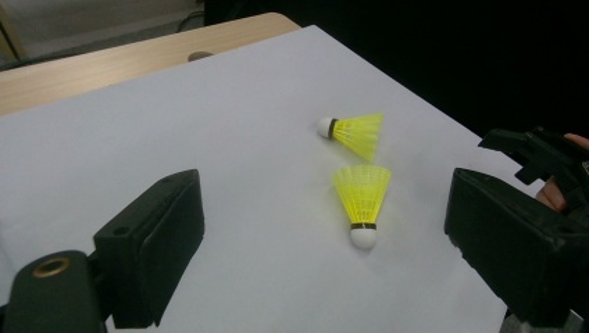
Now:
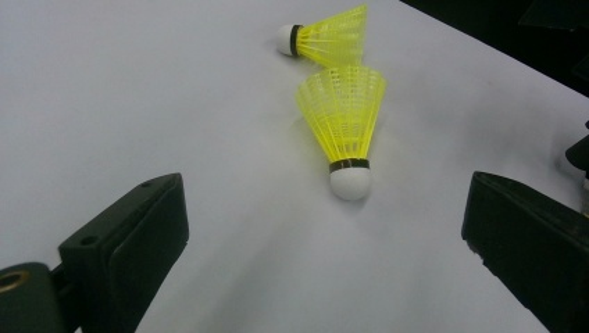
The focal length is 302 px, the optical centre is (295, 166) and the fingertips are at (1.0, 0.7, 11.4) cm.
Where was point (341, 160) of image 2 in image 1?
[358, 223]
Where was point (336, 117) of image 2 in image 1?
[358, 195]
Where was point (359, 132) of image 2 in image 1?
[371, 206]
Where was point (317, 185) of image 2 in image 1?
[340, 236]
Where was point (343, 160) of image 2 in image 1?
[360, 223]
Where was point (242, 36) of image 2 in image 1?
[294, 120]
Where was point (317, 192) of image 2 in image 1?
[340, 241]
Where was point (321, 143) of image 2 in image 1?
[346, 209]
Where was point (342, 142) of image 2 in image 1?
[360, 211]
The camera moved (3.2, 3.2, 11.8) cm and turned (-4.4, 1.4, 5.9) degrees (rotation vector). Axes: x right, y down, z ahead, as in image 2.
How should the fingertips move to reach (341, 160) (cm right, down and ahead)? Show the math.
Match in image 1: (358, 223)
Lens distortion: small
Corrected for the turn = (358, 223) rotated by (4.4, -1.4, -5.9) degrees = (354, 193)
Disparity in y = 193 - 160 = 33 px
Pixels from centre = 193 - 166 = 27 px
Depth = (focal length × move down - pixels from centre × move ahead) / disparity = (302 × 3.2 - 27 × 11.8) / 33 = (966.4 - 318.6) / 33 = 647.8 / 33 = 19.6 cm
Right of the camera = (x - centre x) × depth / focal length = (341 - 295) × 19.6 / 302 = 3.0 cm
Down from the camera = (y - centre y) × depth / focal length = (160 - 166) × 19.6 / 302 = -0.4 cm
From the fingertips = (right, down, depth) - fingertips = (3.0, -0.4, 19.6) - (1.0, 0.7, 11.4) = (2.0, -1.1, 8.2) cm
Between the fingers? no
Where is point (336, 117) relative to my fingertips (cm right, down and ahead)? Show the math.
Match in image 1: (358, 195)
Lens distortion: small
Corrected for the turn = (358, 195) rotated by (4.4, -1.4, -5.9) degrees = (352, 165)
Disparity in y = 165 - 117 = 48 px
Pixels from centre = 165 - 166 = -1 px
Depth = (focal length × move down - pixels from centre × move ahead) / disparity = (302 × 3.2 - (-1) × 11.8) / 48 = (966.4 - (-11.8)) / 48 = 978.2 / 48 = 20.4 cm
Right of the camera = (x - centre x) × depth / focal length = (336 - 295) × 20.4 / 302 = 2.8 cm
Down from the camera = (y - centre y) × depth / focal length = (117 - 166) × 20.4 / 302 = -3.3 cm
From the fingertips = (right, down, depth) - fingertips = (2.8, -3.3, 20.4) - (1.0, 0.7, 11.4) = (1.8, -4.0, 9.0) cm
Between the fingers? no
